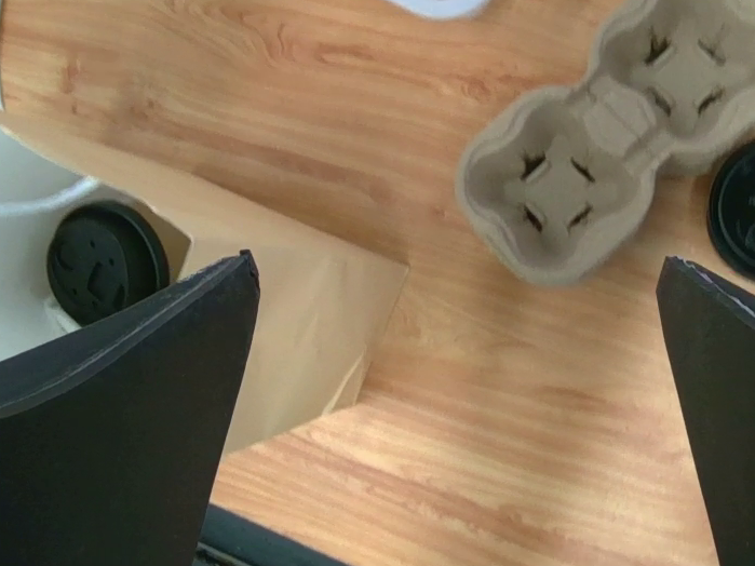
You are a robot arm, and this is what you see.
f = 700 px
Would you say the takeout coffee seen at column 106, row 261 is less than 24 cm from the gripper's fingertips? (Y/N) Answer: N.
